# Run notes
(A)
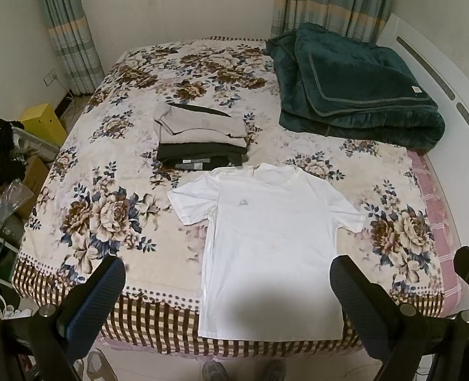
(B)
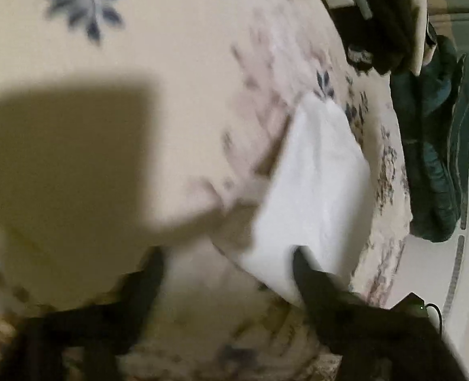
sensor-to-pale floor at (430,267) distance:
0.869m.
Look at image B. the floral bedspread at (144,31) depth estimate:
0.134m.
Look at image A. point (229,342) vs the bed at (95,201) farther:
The bed at (95,201).
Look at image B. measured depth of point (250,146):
0.208m.
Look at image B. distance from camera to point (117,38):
0.123m.
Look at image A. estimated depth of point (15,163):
1.128m.
